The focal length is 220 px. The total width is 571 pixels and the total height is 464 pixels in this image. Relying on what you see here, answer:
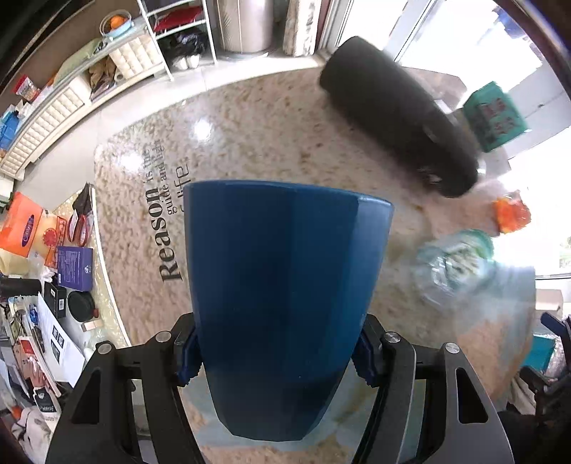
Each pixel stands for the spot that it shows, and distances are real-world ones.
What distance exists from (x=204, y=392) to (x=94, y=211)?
21.6cm

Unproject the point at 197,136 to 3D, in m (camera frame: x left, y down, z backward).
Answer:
(0.082, -0.098, -0.186)

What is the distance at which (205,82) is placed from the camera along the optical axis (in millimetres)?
1025

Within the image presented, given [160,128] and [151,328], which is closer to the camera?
[151,328]

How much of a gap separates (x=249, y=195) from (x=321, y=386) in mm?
71

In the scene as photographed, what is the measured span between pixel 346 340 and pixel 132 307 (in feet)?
0.630

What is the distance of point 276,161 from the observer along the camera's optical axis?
0.188 meters

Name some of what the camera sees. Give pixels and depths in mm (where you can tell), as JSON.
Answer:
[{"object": "table", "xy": [203, 132], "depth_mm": 187}, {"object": "clear bottle", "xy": [453, 268]}]

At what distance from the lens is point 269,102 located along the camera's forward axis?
19.5 centimetres

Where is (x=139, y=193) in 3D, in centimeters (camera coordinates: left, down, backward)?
(13.7, -4.3, -17.6)

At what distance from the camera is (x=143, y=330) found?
16.2 centimetres

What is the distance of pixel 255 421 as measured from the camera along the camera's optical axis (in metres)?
0.067

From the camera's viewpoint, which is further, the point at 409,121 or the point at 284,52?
the point at 284,52

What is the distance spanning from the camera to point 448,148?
138mm

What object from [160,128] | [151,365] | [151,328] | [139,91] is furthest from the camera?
[139,91]

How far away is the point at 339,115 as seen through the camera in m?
0.199

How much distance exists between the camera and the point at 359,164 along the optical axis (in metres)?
0.193

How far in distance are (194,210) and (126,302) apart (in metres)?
0.176
